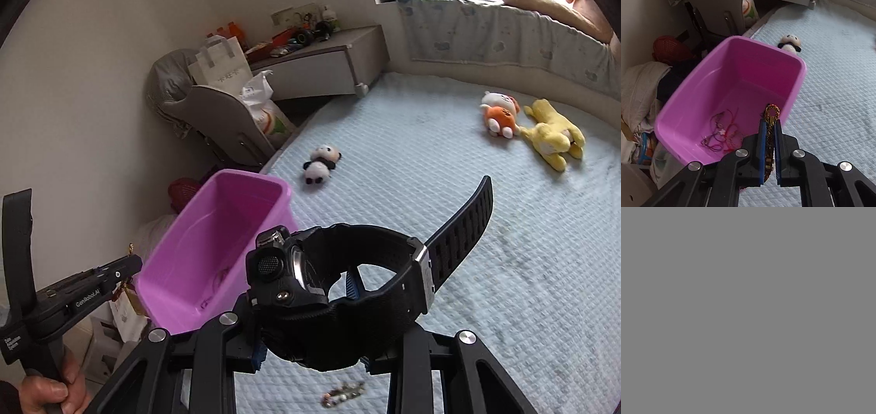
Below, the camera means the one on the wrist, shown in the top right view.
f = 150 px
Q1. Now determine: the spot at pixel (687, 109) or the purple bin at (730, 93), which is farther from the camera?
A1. purple bin at (730, 93)

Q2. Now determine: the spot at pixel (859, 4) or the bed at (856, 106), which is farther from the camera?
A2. spot at pixel (859, 4)

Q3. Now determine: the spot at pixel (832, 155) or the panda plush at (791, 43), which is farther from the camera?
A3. panda plush at (791, 43)

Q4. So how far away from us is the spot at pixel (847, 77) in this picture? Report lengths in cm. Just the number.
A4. 52.4

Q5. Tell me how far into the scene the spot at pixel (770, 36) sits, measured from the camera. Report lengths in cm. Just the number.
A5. 66.4

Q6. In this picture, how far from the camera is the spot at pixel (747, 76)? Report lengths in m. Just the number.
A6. 0.538

